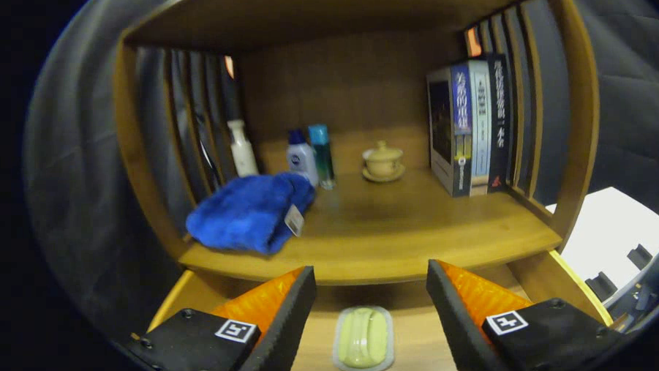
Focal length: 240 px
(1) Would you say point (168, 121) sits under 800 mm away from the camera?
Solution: yes
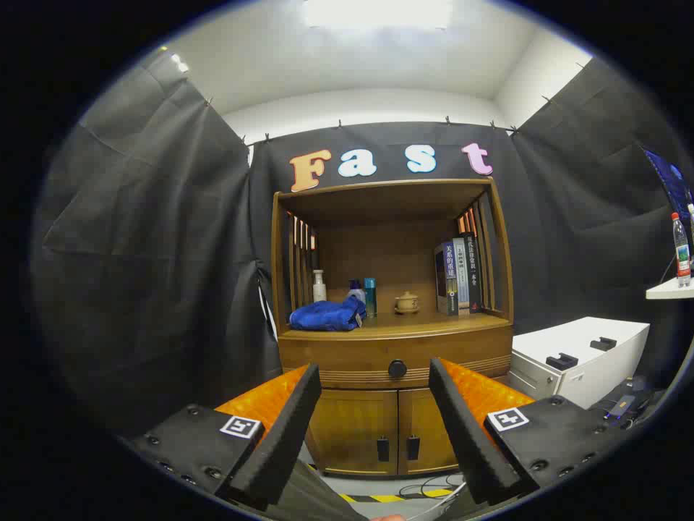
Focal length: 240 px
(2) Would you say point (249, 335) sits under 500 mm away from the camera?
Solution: no
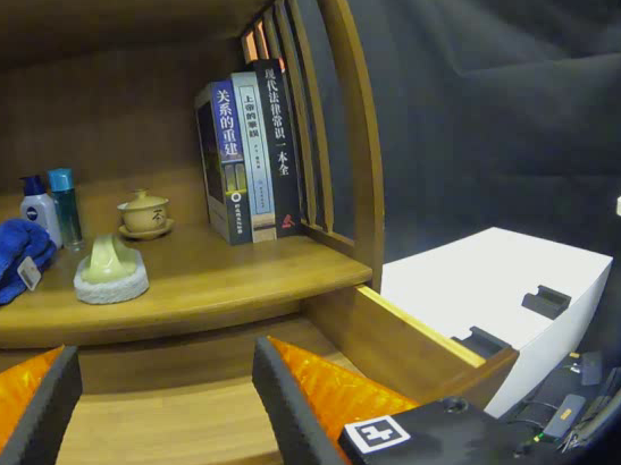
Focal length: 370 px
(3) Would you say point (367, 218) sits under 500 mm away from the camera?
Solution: yes
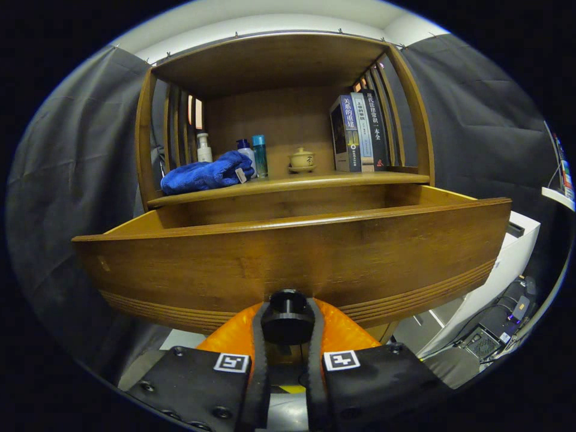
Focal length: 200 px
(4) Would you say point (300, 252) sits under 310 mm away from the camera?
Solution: yes
